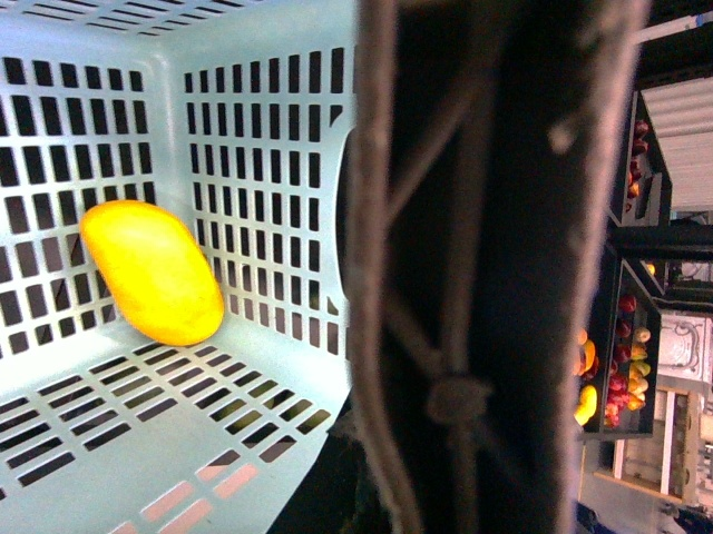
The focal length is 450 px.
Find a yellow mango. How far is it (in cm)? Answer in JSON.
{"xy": [153, 273], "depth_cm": 25.7}
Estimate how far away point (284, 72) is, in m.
0.251
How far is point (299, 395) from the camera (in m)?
0.287
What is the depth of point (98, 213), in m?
0.249
